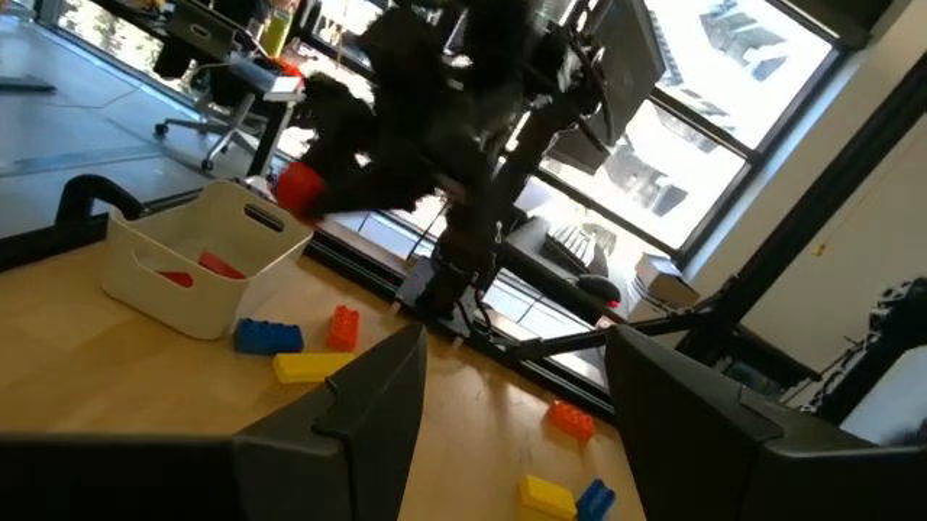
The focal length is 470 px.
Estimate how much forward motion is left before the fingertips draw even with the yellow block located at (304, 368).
31.9 centimetres

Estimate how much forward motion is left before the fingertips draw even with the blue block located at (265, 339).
33.0 centimetres

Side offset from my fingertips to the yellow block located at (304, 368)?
17.9 centimetres left

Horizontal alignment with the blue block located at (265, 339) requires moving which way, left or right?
Left

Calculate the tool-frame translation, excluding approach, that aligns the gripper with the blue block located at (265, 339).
22.1 centimetres left / 18.2 centimetres down

